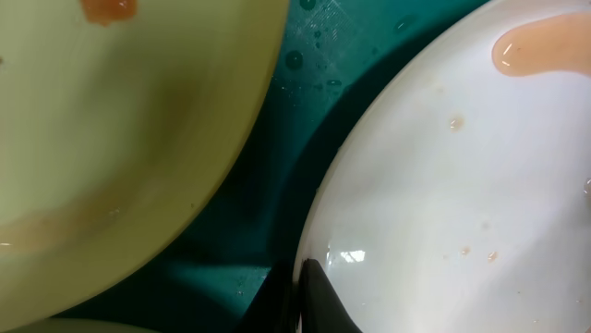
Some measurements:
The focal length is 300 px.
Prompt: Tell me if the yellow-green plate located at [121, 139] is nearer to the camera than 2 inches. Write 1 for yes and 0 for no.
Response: 0

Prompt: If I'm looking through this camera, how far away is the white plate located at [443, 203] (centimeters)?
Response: About 10.4 centimeters from the camera.

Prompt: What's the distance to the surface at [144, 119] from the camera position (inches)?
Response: It's 3.2 inches away.

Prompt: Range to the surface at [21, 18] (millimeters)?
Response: The surface at [21, 18] sits about 70 millimeters away.

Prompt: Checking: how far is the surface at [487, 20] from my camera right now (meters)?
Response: Around 0.085 meters.

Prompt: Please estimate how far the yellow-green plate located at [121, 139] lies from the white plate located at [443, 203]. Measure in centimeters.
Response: 10.4 centimeters

